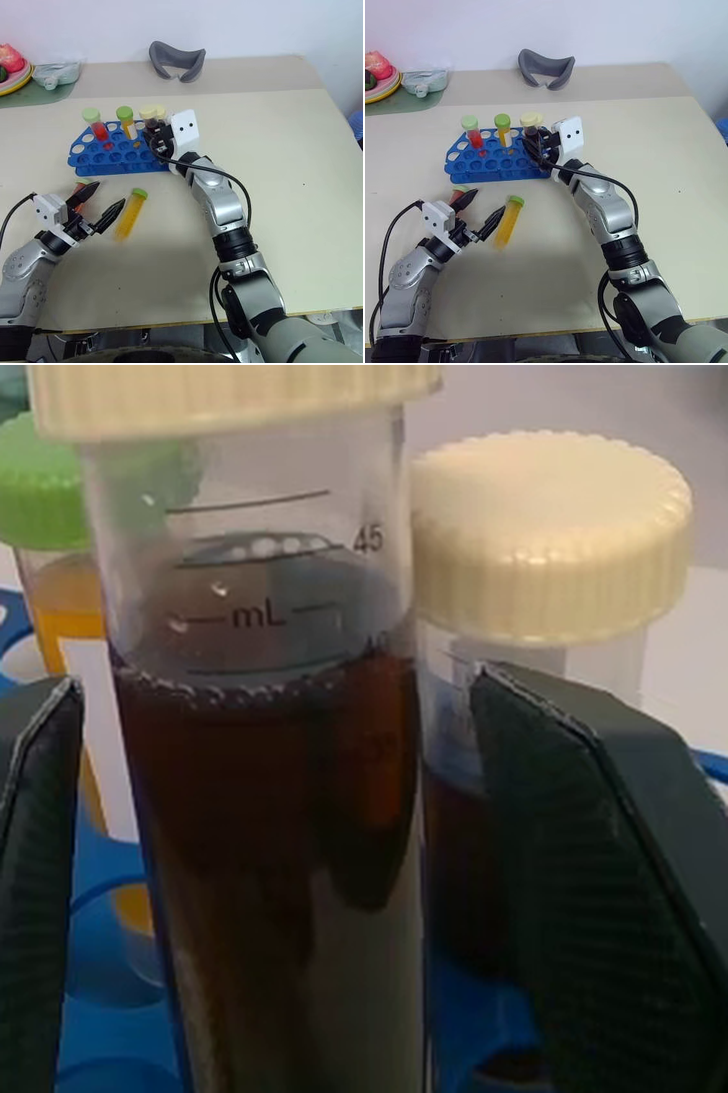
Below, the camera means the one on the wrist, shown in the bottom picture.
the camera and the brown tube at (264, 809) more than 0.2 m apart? no
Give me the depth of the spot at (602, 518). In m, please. Close to 0.116 m.
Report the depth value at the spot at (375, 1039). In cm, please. Around 9.7 cm.
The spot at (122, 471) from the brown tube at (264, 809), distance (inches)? That's roughly 1.2 in.
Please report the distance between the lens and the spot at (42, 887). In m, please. Around 0.075 m.
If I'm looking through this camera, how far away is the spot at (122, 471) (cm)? It's 7.7 cm away.
